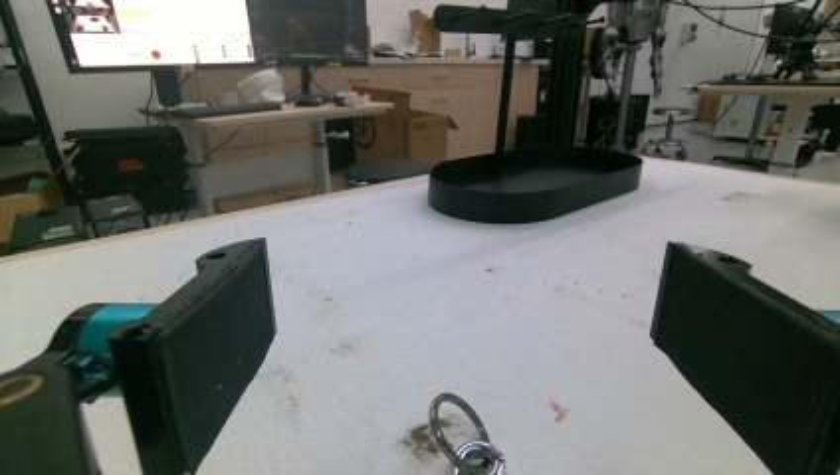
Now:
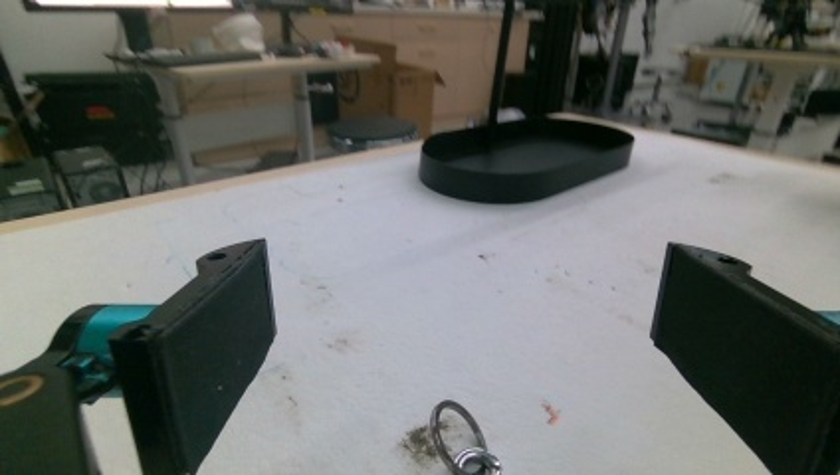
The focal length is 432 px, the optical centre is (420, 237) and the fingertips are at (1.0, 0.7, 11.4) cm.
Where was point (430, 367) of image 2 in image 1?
[434, 368]
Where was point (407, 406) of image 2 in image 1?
[408, 405]
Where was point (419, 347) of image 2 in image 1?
[422, 351]
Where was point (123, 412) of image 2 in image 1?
[123, 411]
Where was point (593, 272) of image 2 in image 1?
[603, 281]
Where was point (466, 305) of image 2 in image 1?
[472, 313]
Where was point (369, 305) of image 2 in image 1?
[374, 314]
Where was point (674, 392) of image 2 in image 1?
[687, 392]
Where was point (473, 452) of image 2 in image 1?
[475, 446]
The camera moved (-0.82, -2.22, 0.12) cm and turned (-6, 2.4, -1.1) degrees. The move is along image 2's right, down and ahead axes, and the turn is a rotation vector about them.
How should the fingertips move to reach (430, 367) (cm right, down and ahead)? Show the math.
Same point in image 1: (434, 368)
Lens distortion: small
Corrected for the turn = (434, 368) rotated by (6, -2.4, 1.1) degrees = (414, 320)
Shift in y = 320 - 367 = -47 px
Pixels from centre = 320 - 237 = 83 px
Depth = (focal length * move down - pixels from centre * move ahead) / shift = (432 * (-2.22) - 83 * 0.12) / (-47) = (-959.04 - 9.96) / (-47) = -969 / (-47) = 20.6 cm
Right of the camera = (x - centre x) * depth / focal length = (430 - 420) * 20.6 / 432 = 0.5 cm
Down from the camera = (y - centre y) * depth / focal length = (367 - 237) * 20.6 / 432 = 6.2 cm
Offset = (right, down, depth) - fingertips = (0.5, 6.2, 20.6) - (1.0, 0.7, 11.4) = (-0.5, 5.5, 9.2) cm
Would the fingertips close on that exact spot? no
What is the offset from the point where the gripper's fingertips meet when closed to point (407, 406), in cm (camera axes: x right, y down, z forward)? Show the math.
Same point in image 1: (408, 405)
Lens distortion: small
Corrected for the turn = (408, 405) rotated by (6, -2.4, 1.1) degrees = (388, 355)
Shift in y = 355 - 406 = -51 px
Pixels from centre = 355 - 237 = 118 px
Depth = (focal length * move down - pixels from centre * move ahead) / shift = (432 * (-2.22) - 118 * 0.12) / (-51) = (-959.04 - 14.16) / (-51) = -973.2 / (-51) = 19.1 cm
Right of the camera = (x - centre x) * depth / focal length = (407 - 420) * 19.1 / 432 = -0.6 cm
Down from the camera = (y - centre y) * depth / focal length = (406 - 237) * 19.1 / 432 = 7.5 cm
Offset = (right, down, depth) - fingertips = (-0.6, 7.5, 19.1) - (1.0, 0.7, 11.4) = (-1.6, 6.8, 7.7) cm
Would the fingertips close on that exact spot? no
